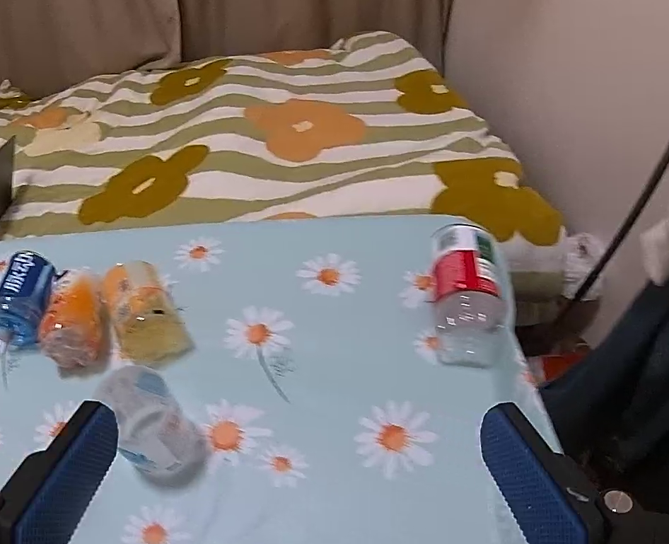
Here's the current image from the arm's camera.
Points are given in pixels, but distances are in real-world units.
Query: What's the as-the-crow-flies distance from pixel (470, 301) to pixel (496, 317)?
Result: About 0.026 m, straight-line.
Query: Report the depth value at pixel (534, 194).
Result: Maybe 0.680 m.
Query: From this vantage point, how far off is pixel (424, 435)?
Result: Approximately 0.332 m.
Query: I need to know which of pixel (73, 44) and pixel (496, 317) is farther from the camera.
Result: pixel (73, 44)
Query: Could you tell me how far apart pixel (424, 435) and pixel (534, 194) really are?
Result: They're about 0.512 m apart.
